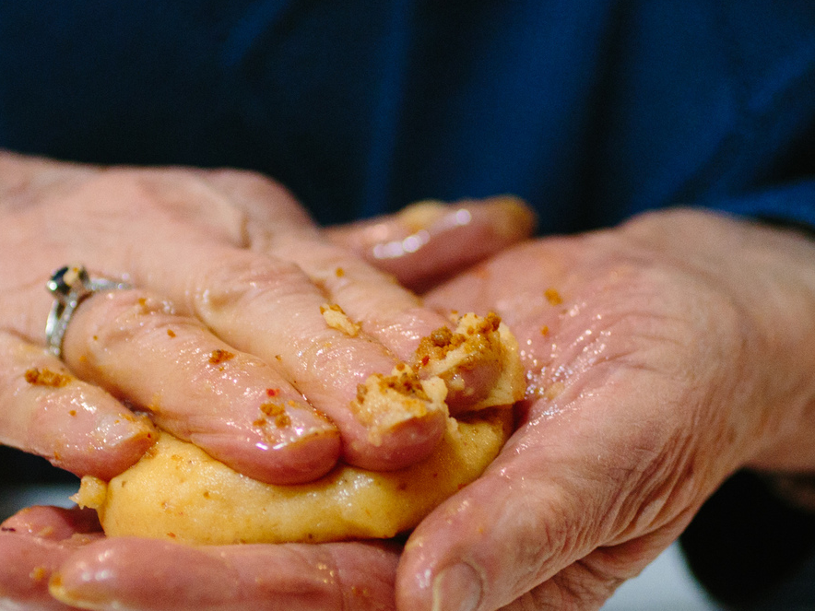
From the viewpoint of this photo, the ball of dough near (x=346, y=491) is 34 centimetres away.
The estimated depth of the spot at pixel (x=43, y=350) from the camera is 36 centimetres.
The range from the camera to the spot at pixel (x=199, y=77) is 46 centimetres.
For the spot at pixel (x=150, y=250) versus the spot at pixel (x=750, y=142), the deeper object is the spot at pixel (x=750, y=142).
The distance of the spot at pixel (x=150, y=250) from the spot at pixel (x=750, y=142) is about 16 centimetres.
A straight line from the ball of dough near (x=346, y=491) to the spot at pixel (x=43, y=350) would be 7 centimetres long.
